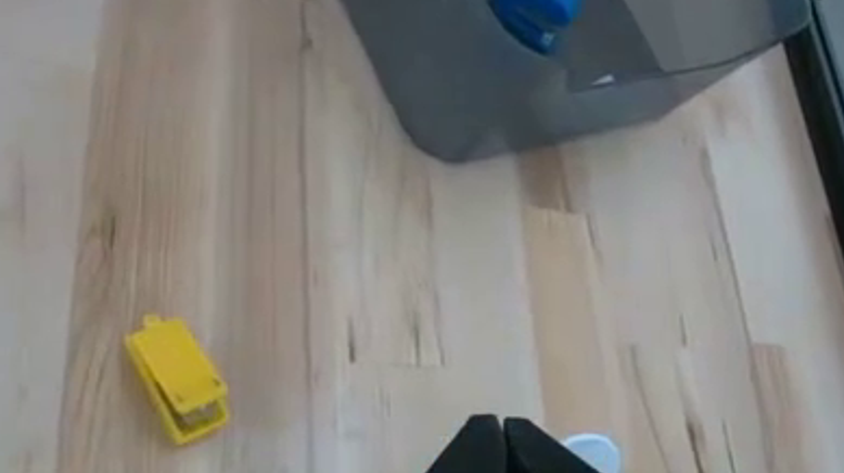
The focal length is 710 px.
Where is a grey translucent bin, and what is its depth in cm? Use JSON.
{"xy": [673, 27], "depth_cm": 37.8}
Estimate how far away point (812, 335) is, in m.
0.379
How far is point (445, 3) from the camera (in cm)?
24.6
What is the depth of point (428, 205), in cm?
29.7
